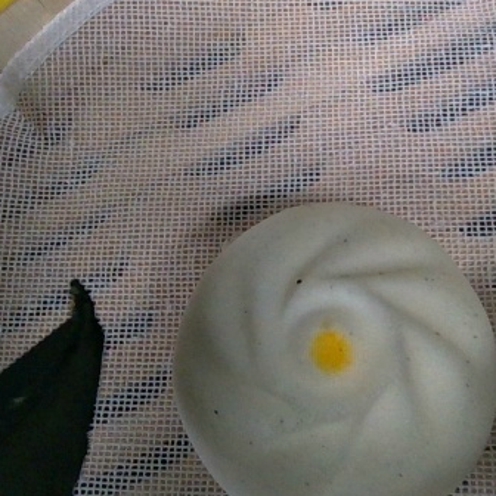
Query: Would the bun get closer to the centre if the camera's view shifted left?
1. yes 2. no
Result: 2
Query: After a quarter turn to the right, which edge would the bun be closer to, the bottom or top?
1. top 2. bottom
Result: 2
